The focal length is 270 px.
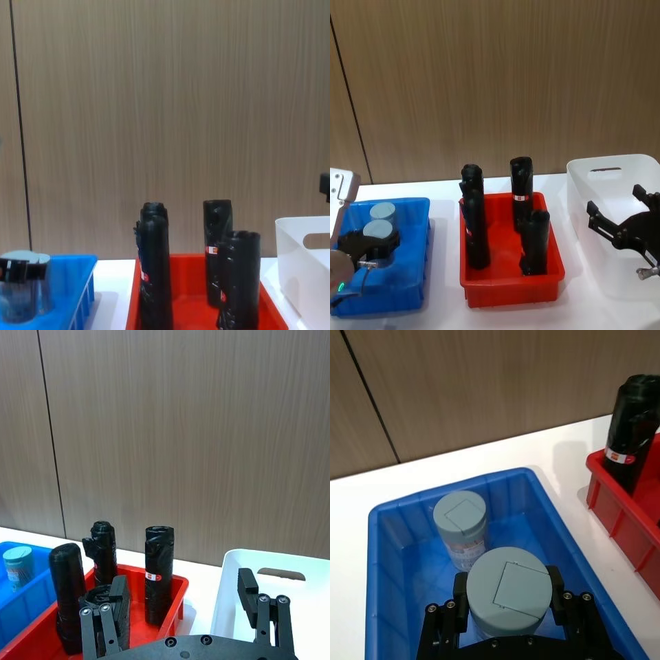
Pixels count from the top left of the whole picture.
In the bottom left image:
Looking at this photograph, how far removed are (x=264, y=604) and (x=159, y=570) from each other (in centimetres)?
30.4

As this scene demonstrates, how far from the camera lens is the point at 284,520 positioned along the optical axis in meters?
0.541

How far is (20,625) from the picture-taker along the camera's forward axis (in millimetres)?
439

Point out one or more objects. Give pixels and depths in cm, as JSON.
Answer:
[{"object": "white box", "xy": [288, 585], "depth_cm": 45.5}]

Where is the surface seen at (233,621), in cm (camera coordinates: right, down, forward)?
(11.9, 21.9, 46.1)

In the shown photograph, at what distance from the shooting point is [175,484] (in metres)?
0.601

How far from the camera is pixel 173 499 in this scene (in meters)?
0.613

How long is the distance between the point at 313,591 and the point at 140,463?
16.59 inches

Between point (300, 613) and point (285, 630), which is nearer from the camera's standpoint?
point (285, 630)

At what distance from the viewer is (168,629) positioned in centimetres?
36.2

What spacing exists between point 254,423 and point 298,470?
12.3cm

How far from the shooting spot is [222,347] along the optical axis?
0.484m

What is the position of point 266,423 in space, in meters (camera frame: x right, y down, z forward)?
(0.189, -0.133, 0.496)

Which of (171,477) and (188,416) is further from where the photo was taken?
(171,477)

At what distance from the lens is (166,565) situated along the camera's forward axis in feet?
1.400

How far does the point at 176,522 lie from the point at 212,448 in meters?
0.191

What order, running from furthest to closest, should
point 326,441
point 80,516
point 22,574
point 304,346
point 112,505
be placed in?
point 80,516 → point 112,505 → point 22,574 → point 326,441 → point 304,346

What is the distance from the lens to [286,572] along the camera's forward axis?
1.861 ft
